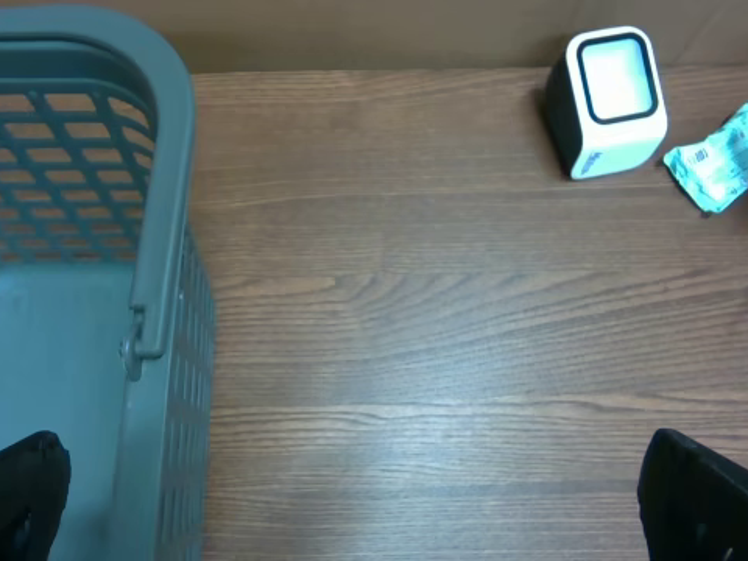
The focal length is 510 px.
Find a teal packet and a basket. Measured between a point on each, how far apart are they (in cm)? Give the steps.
Teal packet: at (717, 165), depth ≈ 51.8 cm
Basket: at (25, 303), depth ≈ 47.8 cm
Difference in the image plane ≈ 70.3 cm
Depth difference = 51.8 − 47.8 = 4.0 cm
Total distance = √(difference in the image plane² + depth difference²) = √(70.3² + 4.0²) = 70.4 cm
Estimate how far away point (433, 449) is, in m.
0.44
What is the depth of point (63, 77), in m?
0.25
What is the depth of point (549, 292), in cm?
49.2
